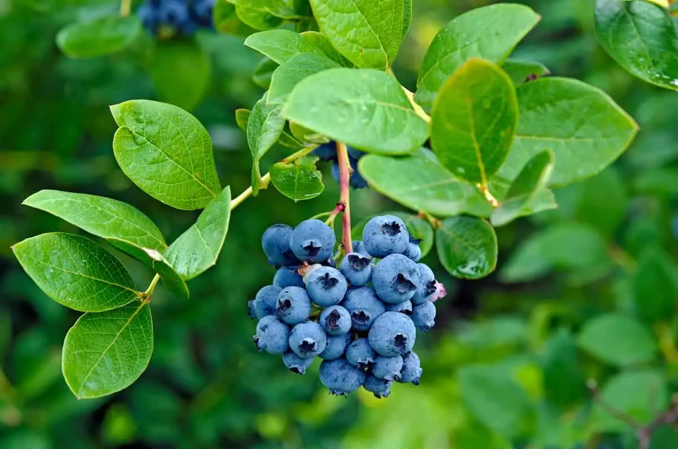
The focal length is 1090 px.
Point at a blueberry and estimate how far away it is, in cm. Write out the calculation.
Pixel: (395, 279)
Edge pixels: (389, 303), (401, 254)
Span in the image = sqrt((401 - 389)^2 + (303 - 254)^2) = 50 px
True span ≈ 1.4 cm
Distance = focal length * true span / span in the image = 1090 * 1.4 / 50 = 30.5 cm
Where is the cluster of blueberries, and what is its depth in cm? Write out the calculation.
Pixel: (346, 304)
Edge pixels: (274, 277), (426, 330)
Span in the image = sqrt((426 - 274)^2 + (330 - 277)^2) = 161 px
True span ≈ 4.7 cm
Distance = focal length * true span / span in the image = 1090 * 4.7 / 161 = 31.8 cm
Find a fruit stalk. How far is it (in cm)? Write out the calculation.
Pixel: (345, 193)
Edge pixels: (341, 142), (348, 253)
Span in the image = sqrt((348 - 341)^2 + (253 - 142)^2) = 111 px
True span ≈ 3.4 cm
Distance = focal length * true span / span in the image = 1090 * 3.4 / 111 = 33.4 cm
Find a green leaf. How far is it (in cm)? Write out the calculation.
Pixel: (357, 110)
Edge pixels: (292, 91), (427, 131)
Span in the image = sqrt((427 - 292)^2 + (131 - 91)^2) = 141 px
True span ≈ 3.7 cm
Distance = focal length * true span / span in the image = 1090 * 3.7 / 141 = 28.6 cm
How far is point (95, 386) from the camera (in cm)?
31.8
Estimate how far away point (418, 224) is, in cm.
37.9
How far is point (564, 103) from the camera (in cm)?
30.1
